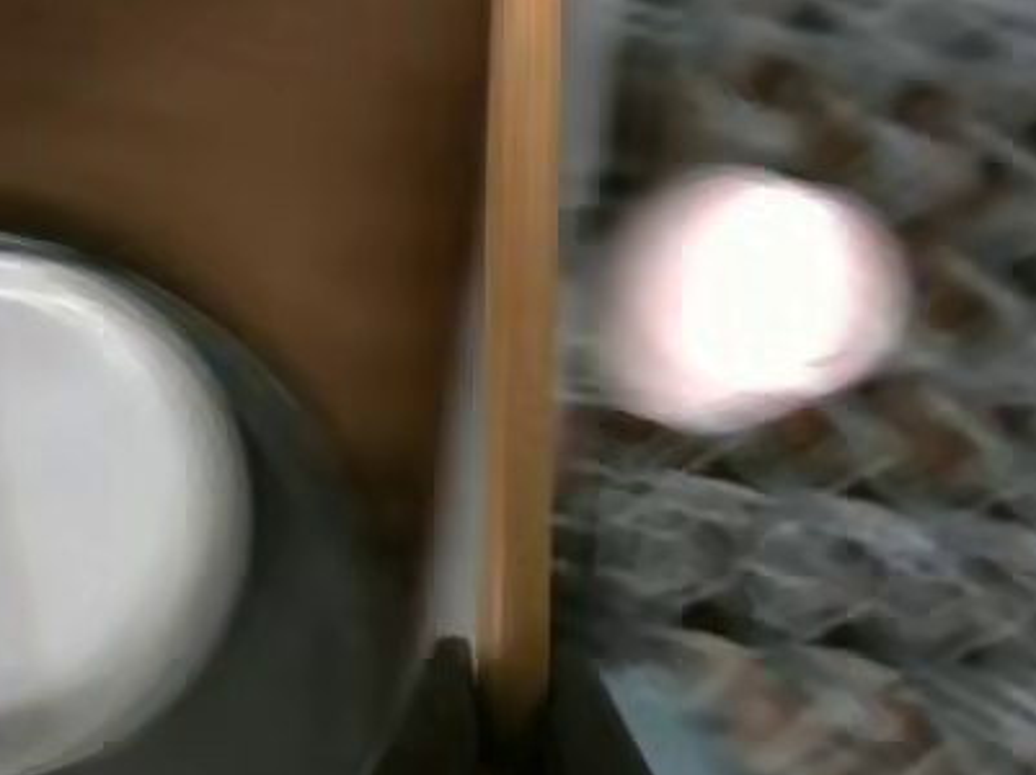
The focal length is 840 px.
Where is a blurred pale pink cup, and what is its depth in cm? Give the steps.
Location: (750, 290)
Opposite edges: (600, 299), (910, 299)
Span in pixels = 910 - 600 = 310 px
Real span: about 11.7 cm
Distance = focal length * real span / span in pixels = 840 * 11.7 / 310 = 31.7 cm
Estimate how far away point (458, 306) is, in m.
0.326
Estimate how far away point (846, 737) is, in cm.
30.2
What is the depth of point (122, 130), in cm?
32.9
